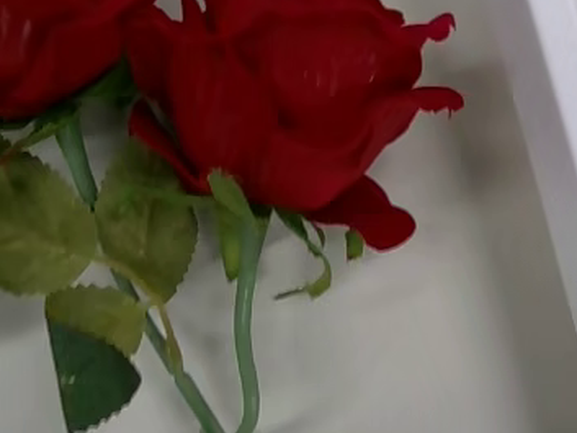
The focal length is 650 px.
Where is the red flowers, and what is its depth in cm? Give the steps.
Pixel: (280, 103)
Edge pixels: (129, 32), (411, 123)
Apparent span = sqrt((411 - 129)^2 + (123 - 32)^2) = 296 px
True span ≈ 7.1 cm
Distance from the camera = focal length * true span / apparent span = 650 * 7.1 / 296 = 15.6 cm
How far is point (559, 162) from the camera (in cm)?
17.6
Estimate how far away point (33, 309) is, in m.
0.215
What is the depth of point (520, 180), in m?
0.210
